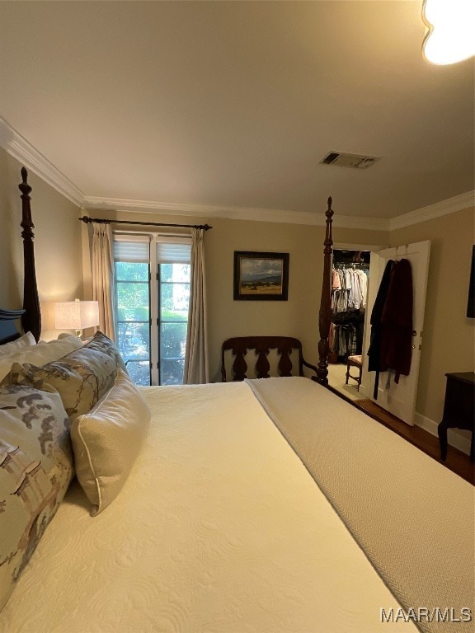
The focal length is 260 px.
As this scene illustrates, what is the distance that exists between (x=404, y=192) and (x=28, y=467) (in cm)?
310

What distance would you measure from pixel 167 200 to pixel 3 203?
1.45 metres

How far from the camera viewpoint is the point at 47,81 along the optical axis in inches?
47.0

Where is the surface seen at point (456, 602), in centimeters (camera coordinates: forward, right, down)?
(60, 51, 67)

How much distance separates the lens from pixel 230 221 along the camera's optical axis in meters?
3.03

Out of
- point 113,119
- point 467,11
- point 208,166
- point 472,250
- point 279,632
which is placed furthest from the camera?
point 472,250

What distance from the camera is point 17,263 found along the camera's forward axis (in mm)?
1737

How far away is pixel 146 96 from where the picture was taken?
1268mm

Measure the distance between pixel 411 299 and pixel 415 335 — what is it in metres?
0.39

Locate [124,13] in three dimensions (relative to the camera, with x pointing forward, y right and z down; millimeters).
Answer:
(906, -398, -1063)

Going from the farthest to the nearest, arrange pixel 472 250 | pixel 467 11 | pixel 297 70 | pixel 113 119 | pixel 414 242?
pixel 414 242
pixel 472 250
pixel 113 119
pixel 297 70
pixel 467 11

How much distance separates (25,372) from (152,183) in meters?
1.95

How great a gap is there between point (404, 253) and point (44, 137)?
3406mm

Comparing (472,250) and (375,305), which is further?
(375,305)

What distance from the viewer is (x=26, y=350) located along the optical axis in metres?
1.19

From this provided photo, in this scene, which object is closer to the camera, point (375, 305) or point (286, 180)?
point (286, 180)

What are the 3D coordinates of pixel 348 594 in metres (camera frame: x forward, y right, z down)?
(0.61, 0.26, 0.66)

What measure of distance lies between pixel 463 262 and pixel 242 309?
7.41ft

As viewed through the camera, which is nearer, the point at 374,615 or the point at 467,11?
the point at 374,615

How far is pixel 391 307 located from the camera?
9.67ft

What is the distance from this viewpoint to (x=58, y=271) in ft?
7.48

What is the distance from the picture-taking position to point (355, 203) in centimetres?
271

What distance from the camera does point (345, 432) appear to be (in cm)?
129
